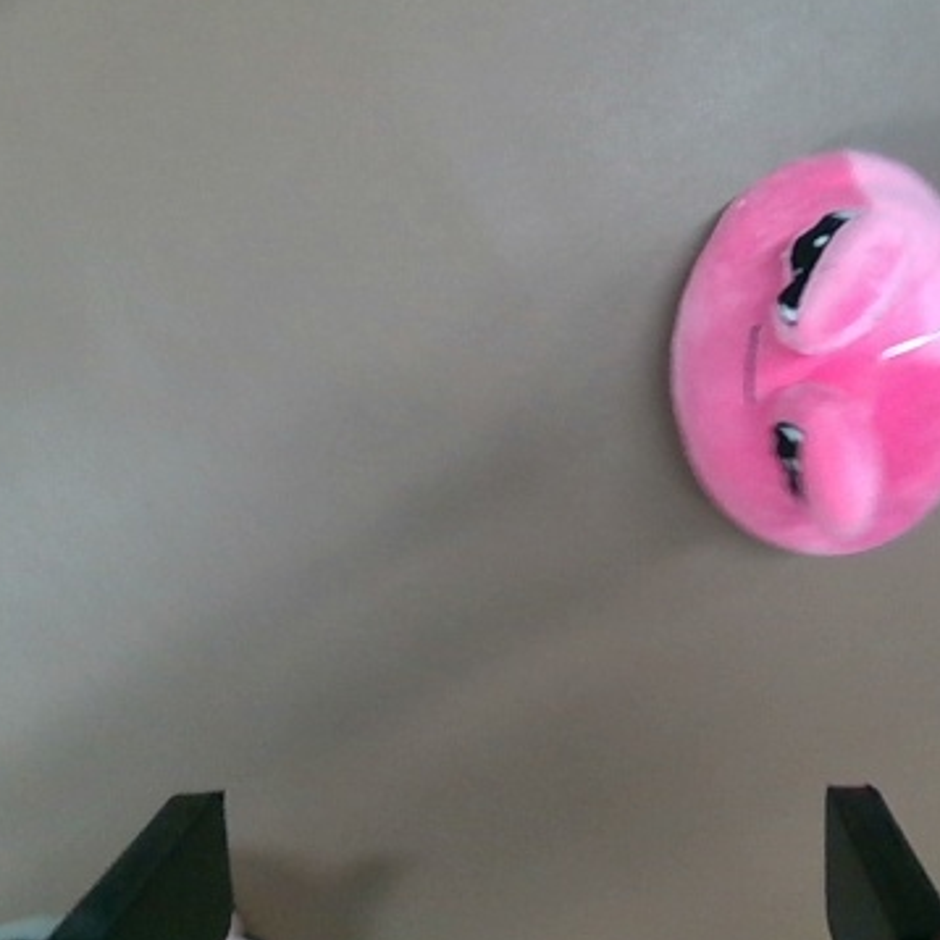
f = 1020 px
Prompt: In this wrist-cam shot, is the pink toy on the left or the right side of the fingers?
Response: Right

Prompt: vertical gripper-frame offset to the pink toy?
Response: Up: 75 mm

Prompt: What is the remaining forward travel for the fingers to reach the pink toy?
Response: Approximately 222 mm

